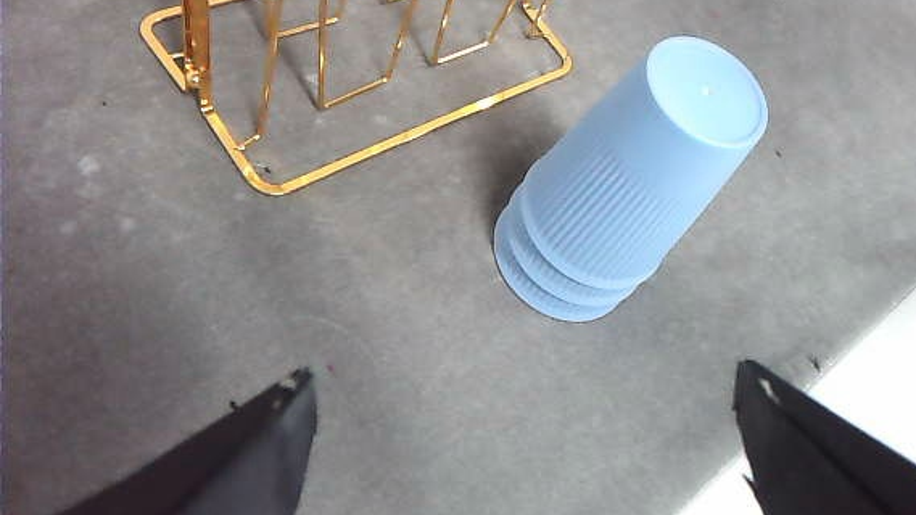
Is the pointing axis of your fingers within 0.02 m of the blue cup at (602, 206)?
No.

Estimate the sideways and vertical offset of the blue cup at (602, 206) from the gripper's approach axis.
Shift 3.3 cm to the right and 4.1 cm down.

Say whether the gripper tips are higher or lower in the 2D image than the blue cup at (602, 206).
The gripper tips are lower in the 2D image.

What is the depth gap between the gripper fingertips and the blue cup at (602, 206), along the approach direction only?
Roughly 20.0 cm ahead of the tips.

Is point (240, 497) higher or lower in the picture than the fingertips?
Point (240, 497) is lower in the picture.

